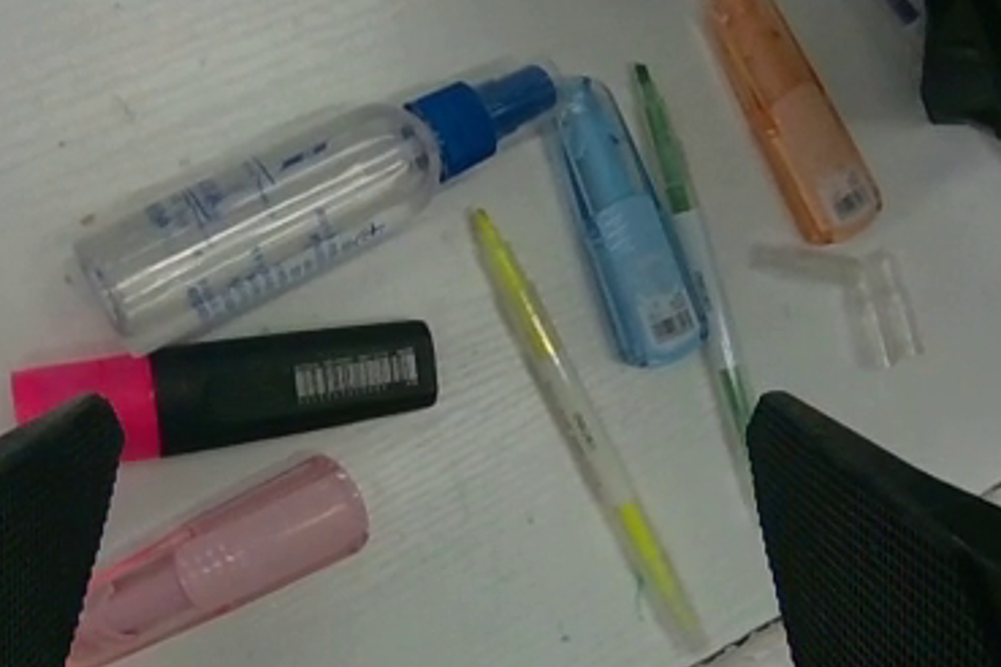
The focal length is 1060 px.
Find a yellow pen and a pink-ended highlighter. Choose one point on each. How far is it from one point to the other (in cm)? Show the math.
Yellow pen: pixel (603, 465), depth ≈ 30.3 cm
Pink-ended highlighter: pixel (288, 524), depth ≈ 26.8 cm
Offset in the image plane ≈ 8.4 cm
Depth offset = 30.3 - 26.8 = 3.5 cm
Straight-line distance = √(offset in the image plane² + depth offset²) = √(8.4² + 3.5²) = 9.1 cm
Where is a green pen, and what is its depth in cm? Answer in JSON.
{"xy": [668, 153], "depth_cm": 31.0}
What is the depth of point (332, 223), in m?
0.258
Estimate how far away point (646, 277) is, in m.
0.299
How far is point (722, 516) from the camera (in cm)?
32.0
